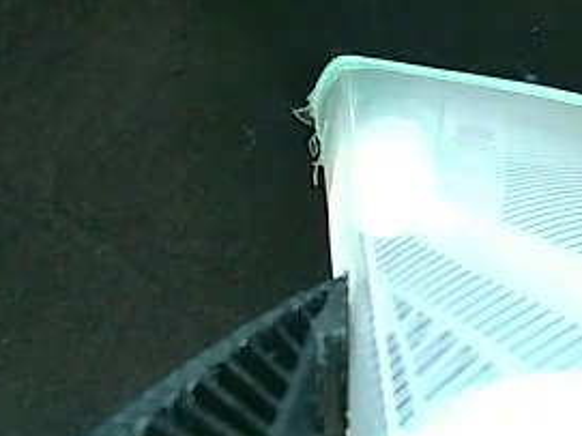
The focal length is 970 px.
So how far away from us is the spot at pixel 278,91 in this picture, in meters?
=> 0.238 m
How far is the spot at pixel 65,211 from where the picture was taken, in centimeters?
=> 24.4 cm
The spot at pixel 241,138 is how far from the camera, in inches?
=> 9.5 in
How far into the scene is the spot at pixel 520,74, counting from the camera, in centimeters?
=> 23.5 cm
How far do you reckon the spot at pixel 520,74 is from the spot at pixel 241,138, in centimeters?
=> 7.1 cm
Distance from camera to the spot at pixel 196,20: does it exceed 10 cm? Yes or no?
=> Yes
